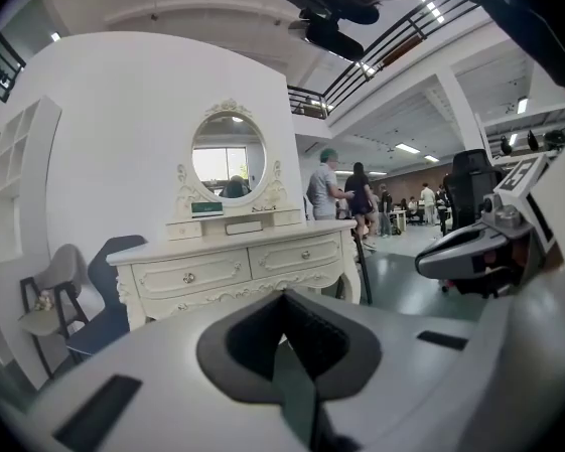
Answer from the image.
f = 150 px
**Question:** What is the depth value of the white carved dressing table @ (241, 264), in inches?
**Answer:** About 18.0 inches from the camera.

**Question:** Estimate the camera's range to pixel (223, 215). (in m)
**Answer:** Pixel (223, 215) sits about 0.658 meters away.

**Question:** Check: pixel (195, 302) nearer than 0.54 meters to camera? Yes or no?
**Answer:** Yes.

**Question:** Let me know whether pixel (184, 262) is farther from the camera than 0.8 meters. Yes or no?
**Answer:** No.

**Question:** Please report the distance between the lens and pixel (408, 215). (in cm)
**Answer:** Somewhere near 447.5 centimeters.

